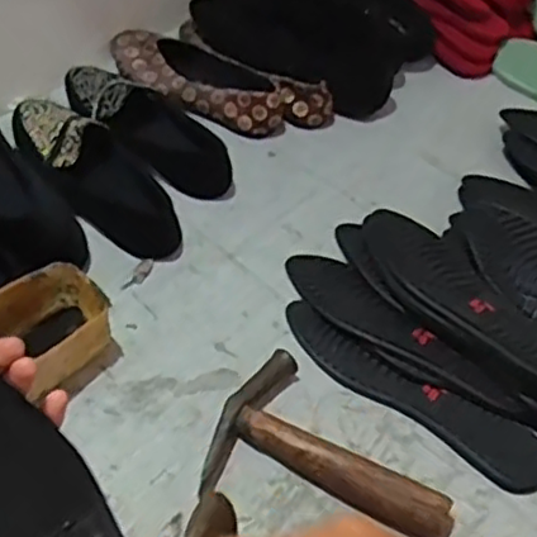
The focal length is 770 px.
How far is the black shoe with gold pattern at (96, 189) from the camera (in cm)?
78.1
